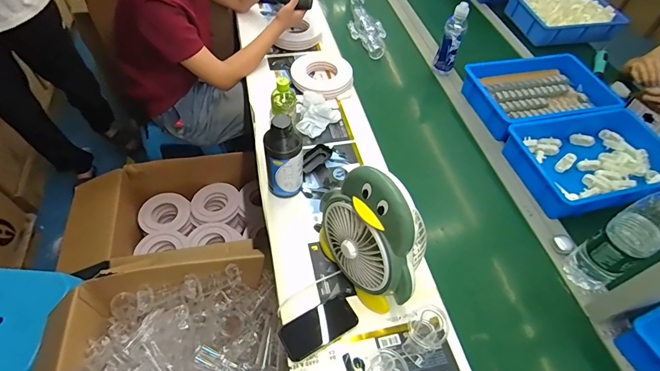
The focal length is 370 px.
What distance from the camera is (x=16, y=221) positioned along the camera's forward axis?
1.489 metres

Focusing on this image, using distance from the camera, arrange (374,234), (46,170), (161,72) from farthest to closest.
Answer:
1. (46,170)
2. (161,72)
3. (374,234)

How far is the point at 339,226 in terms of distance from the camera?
28.96 inches

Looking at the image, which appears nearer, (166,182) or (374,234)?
(374,234)

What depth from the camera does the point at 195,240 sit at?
56.65 inches

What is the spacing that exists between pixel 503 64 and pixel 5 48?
1634mm

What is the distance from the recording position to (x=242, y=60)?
1.190 meters

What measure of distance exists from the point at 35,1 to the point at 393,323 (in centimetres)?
144.8

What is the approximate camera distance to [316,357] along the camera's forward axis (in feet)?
2.317

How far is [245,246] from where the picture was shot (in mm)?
1182

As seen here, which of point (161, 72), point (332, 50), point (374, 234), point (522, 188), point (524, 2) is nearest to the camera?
point (374, 234)

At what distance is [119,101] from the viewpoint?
1.848 metres

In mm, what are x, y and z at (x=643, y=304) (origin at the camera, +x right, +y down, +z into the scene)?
(615, 233, 730)

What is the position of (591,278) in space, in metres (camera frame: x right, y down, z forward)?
(0.620, 0.221, 0.883)

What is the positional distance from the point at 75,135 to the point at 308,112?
57.41 inches

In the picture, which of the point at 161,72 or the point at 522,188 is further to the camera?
the point at 161,72

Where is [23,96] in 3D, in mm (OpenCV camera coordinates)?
(-1140, -332, 1385)

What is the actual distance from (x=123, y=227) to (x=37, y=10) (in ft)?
2.540

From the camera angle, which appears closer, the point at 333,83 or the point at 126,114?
the point at 333,83

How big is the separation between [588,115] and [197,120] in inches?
48.99

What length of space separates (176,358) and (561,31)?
5.508 ft

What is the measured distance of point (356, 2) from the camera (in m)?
1.429

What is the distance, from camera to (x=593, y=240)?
777 mm
